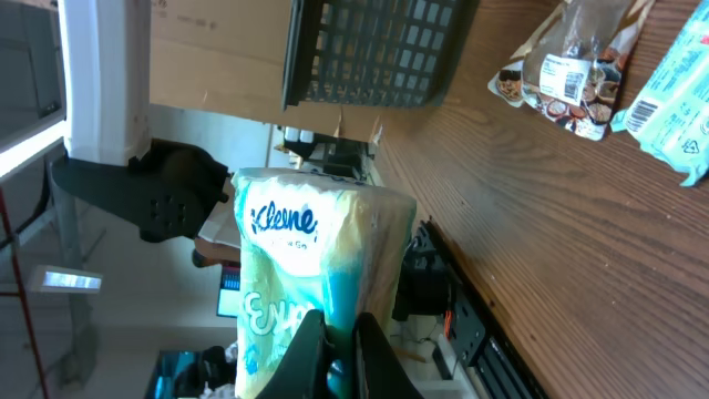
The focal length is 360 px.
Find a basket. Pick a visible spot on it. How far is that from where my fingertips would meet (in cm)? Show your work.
Where the fingertips would meet: at (350, 329), depth ≈ 9.5 cm
Basket: at (372, 51), depth ≈ 55.4 cm
Forward = object depth − fingertip depth = 55.4 − 9.5 = 45.9 cm
Right of the fingertips ≈ 3.4 cm
Down from the fingertips ≈ -26.1 cm
Distance = √(forward² + right² + down²) = √(45.9² + 3.4² + (-26.1)²) = 52.9 cm
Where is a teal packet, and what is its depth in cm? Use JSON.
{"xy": [666, 121], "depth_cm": 25.6}
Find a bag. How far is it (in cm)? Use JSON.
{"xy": [324, 223], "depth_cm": 9.2}
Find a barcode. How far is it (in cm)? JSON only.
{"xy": [646, 109], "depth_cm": 26.8}
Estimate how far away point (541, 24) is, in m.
0.391
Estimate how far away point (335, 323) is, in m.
0.084
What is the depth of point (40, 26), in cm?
338.1
